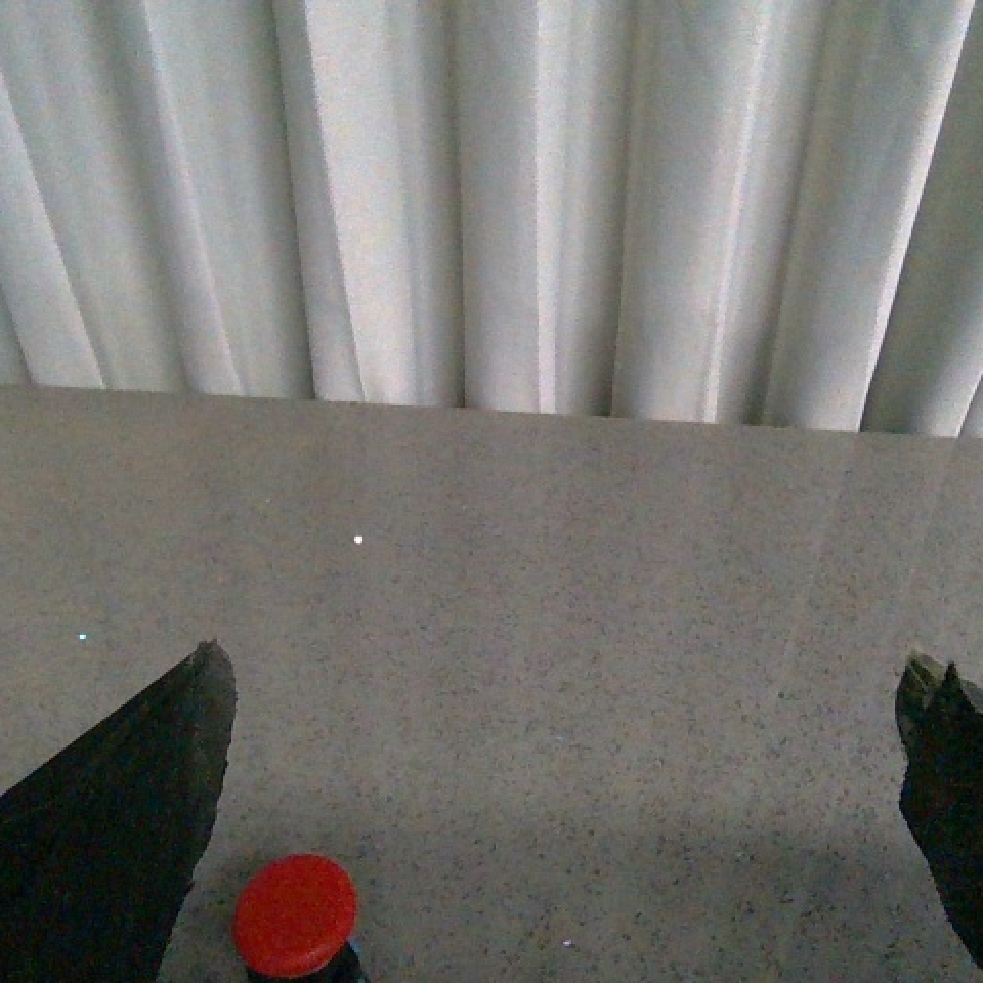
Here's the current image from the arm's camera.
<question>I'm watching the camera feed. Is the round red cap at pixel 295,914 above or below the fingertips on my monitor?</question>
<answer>below</answer>
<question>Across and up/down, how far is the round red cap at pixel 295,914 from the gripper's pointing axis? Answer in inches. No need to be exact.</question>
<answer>3 inches left, 6 inches down</answer>
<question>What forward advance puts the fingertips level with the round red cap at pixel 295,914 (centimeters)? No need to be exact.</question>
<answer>about 8 centimeters</answer>
